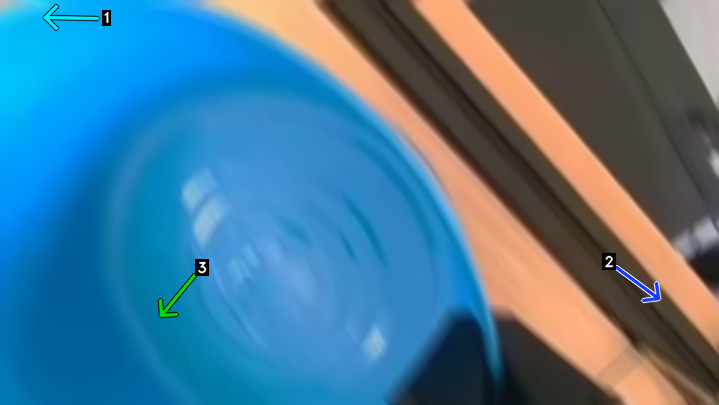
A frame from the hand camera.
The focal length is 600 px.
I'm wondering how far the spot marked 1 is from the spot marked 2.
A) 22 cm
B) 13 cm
A) 22 cm
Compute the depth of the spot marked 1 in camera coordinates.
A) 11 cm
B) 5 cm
A) 11 cm
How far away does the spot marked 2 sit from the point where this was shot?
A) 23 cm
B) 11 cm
A) 23 cm
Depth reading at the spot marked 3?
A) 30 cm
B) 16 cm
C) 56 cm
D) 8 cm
B) 16 cm
